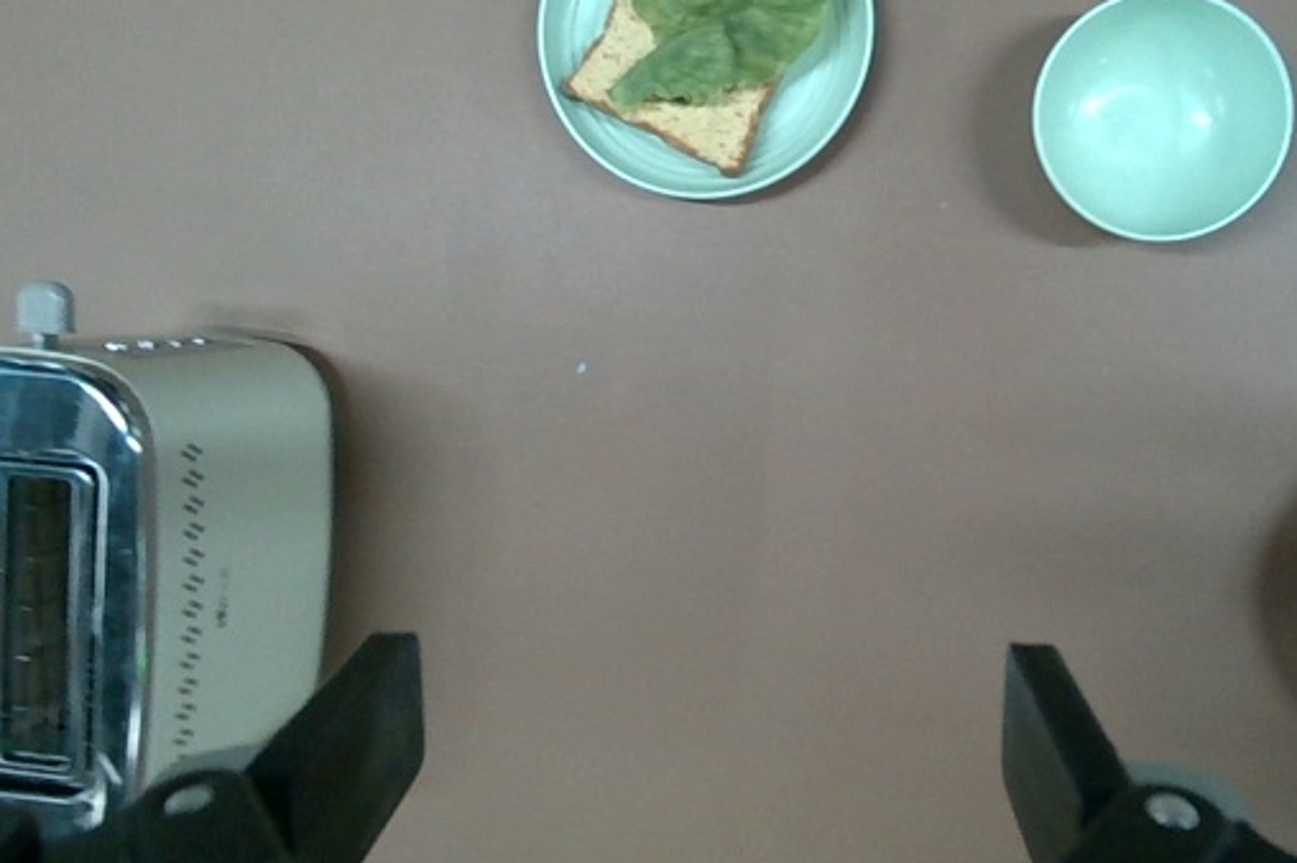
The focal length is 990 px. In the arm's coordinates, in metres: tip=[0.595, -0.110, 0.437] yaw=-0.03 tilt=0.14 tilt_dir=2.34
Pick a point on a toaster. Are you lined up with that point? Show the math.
Toaster: pixel (141, 478)
Going straight down, the gripper lands at: (832, 429)
Error right in the image ≈ -0.316 m
Error up in the image ≈ -0.003 m
Image right, in the arm's axes = (cos(yaw), sin(yaw)) = (cos(-0.03), sin(-0.03)) = (1.000, -0.030)
Image up, in the arm's axes = (-sin(yaw), cos(yaw)) = (0.030, 1.000)
Move = error right · image right + error up · image up = -0.316 · (1.000, -0.030) + (-0.003) · (0.030, 1.000) = (-0.316, 0.006) m
New position = tip + move = (0.595, -0.110) + (-0.316, 0.006) = (0.279, -0.104) m
Distance to move = √((-0.316)² + 0.006²) = 0.316 m
Lined up (within 0.02 m)? 0.316 ≥ 0.02, so no
